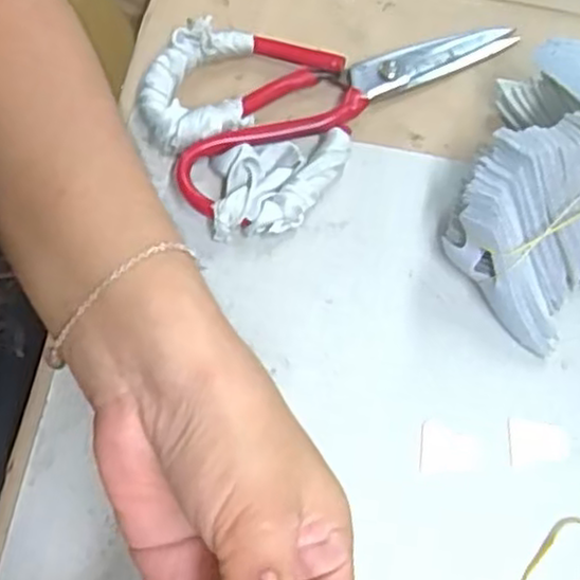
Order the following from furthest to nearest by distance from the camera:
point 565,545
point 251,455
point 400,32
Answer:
1. point 400,32
2. point 565,545
3. point 251,455

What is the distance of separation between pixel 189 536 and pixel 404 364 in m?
0.169

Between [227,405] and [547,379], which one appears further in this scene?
[547,379]

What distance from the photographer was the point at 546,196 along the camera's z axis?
1.217ft

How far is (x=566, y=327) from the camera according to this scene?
390mm

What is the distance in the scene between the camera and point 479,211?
0.357 m

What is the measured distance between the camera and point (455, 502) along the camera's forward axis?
0.368 m

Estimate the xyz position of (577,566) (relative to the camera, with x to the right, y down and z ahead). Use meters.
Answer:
(0.137, 0.132, 0.356)

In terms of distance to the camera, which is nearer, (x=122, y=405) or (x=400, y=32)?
(x=122, y=405)

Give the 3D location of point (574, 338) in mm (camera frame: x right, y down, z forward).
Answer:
(148, 25, 389)

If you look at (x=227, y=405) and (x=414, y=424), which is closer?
(x=227, y=405)

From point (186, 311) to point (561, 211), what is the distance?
0.729ft

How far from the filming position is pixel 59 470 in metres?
0.377

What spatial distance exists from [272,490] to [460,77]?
30.2cm

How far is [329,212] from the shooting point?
415 mm

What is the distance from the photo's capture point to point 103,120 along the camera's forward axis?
0.281m

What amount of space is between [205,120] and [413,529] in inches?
9.26

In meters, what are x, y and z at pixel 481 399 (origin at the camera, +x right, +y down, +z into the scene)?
(0.097, 0.056, 0.382)

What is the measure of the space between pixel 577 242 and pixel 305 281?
0.466 ft

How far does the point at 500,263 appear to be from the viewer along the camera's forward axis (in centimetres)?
36.7

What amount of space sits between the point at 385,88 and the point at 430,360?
158mm

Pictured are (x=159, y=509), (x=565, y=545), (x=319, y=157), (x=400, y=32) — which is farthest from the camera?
(x=400, y=32)

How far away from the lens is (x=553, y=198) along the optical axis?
37.2 cm
